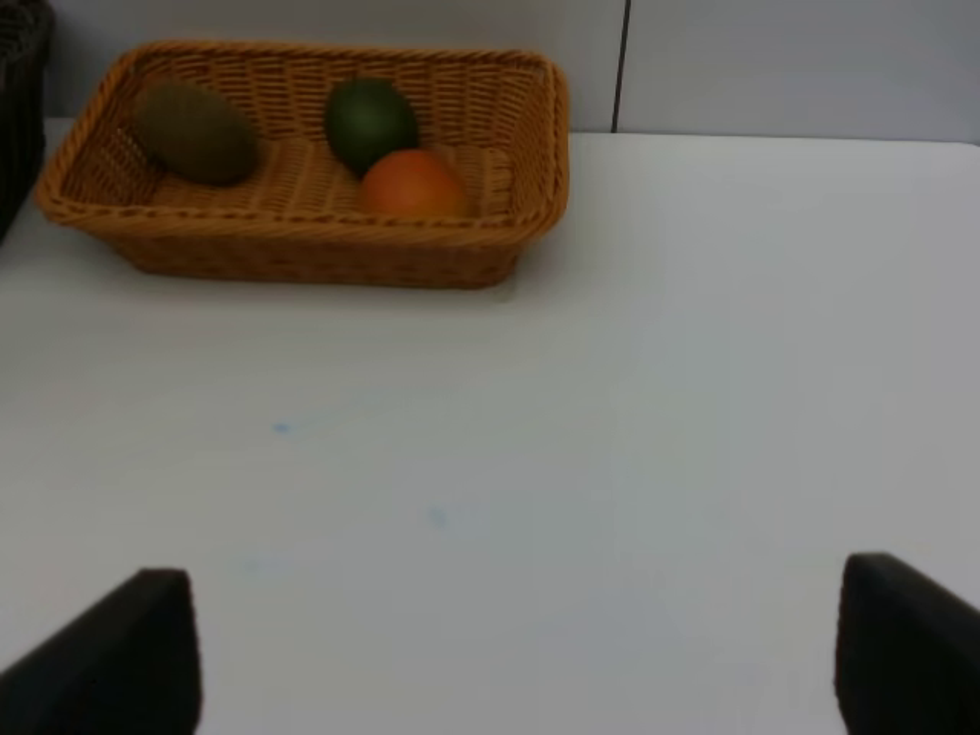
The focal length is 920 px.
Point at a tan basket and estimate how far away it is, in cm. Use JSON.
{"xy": [308, 247], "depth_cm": 51.8}
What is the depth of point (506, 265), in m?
0.534
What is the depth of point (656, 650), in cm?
39.8
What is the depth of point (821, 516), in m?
0.444
